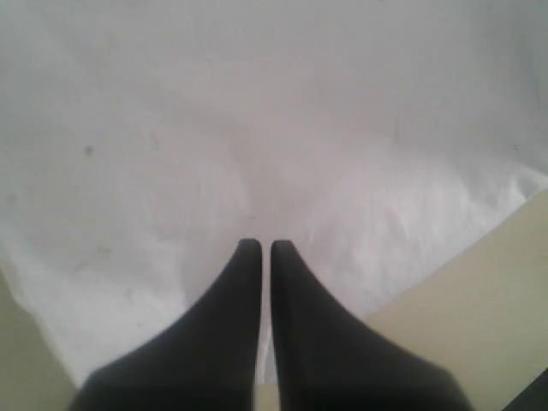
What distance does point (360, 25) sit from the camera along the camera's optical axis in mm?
221

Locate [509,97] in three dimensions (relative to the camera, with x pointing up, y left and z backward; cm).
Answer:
(6.0, -15.9, -28.7)

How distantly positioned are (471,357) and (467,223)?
0.361 ft

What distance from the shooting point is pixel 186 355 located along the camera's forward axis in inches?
2.70

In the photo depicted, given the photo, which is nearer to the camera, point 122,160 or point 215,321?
point 215,321

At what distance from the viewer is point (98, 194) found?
0.565 ft

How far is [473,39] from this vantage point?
0.867ft

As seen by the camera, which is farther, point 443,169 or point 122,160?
point 443,169

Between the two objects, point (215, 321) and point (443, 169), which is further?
point (443, 169)

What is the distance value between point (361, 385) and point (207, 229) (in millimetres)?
143

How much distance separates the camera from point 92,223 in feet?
0.571

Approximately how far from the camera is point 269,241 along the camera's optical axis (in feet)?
0.711

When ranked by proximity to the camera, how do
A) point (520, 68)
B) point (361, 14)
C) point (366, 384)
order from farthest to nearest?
point (520, 68) > point (361, 14) > point (366, 384)

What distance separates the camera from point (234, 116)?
7.52 inches

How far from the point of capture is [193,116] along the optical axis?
0.181 meters

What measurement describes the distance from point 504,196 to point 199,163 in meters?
0.228

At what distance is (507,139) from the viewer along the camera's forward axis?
0.292 meters

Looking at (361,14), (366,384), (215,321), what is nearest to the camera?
(366,384)

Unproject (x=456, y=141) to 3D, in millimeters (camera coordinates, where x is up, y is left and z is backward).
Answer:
(29, -117, -270)

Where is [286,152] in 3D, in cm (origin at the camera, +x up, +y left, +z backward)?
(1.7, -0.7, -21.1)

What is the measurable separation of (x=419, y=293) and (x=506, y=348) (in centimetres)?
12.4

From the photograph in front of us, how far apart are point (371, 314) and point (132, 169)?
0.566 ft

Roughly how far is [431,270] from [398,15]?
161 mm
